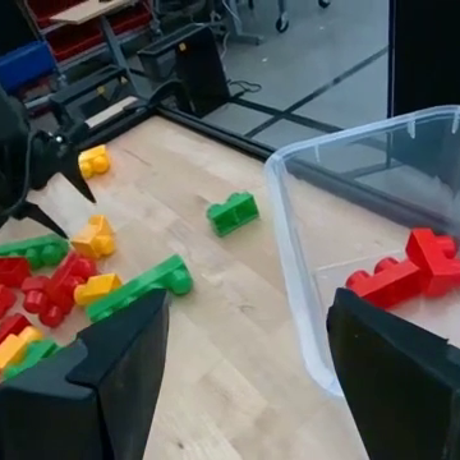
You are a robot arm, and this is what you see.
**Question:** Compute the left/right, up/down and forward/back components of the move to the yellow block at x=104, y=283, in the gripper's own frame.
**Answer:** left by 14.4 centimetres, down by 18.1 centimetres and forward by 35.7 centimetres

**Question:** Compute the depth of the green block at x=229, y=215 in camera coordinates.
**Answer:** 54.9 centimetres

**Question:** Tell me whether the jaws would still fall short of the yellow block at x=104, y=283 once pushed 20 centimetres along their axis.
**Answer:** yes

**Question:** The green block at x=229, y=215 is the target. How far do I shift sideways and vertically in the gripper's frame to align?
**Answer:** right by 1.1 centimetres and down by 11.6 centimetres

